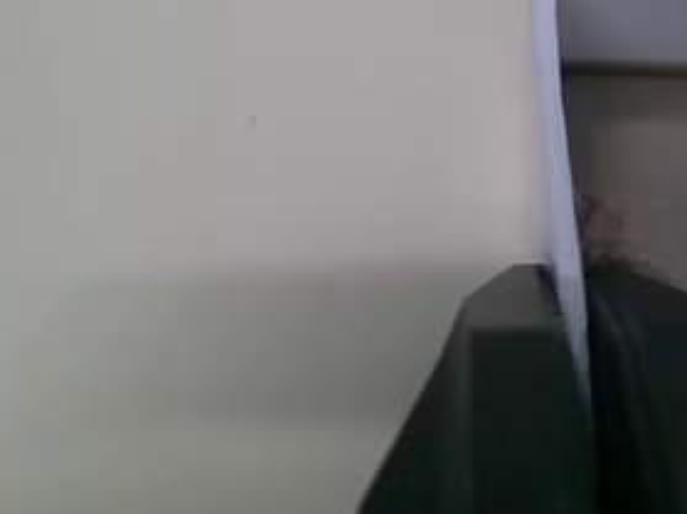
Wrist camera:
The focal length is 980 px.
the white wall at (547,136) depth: 9.5 centimetres
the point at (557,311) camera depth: 8.0 centimetres
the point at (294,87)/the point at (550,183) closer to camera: The point at (550,183)
